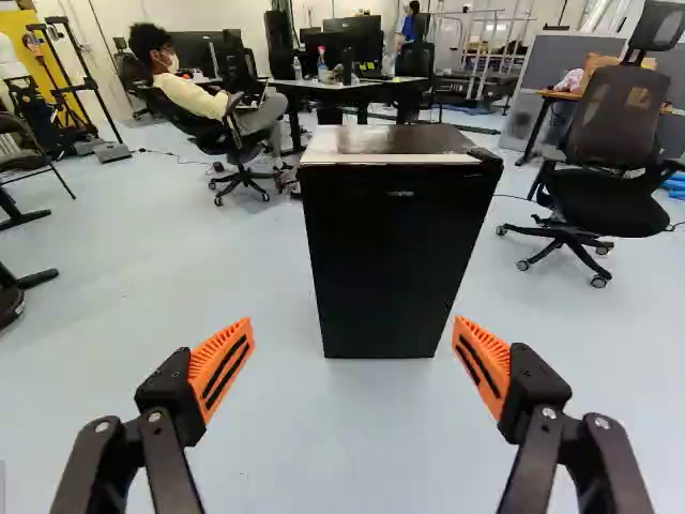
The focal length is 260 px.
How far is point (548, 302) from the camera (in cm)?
129.9
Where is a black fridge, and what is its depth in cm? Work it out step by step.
Position in the image: (396, 257)
Edges: (307, 241), (475, 241)
Span in the image = 475 - 307 = 168 px
Physical span: about 45.9 cm
Depth = focal length * physical span / span in the image = 260 * 45.9 / 168 = 71.0 cm
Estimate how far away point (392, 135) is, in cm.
76.2
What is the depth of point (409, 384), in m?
0.980
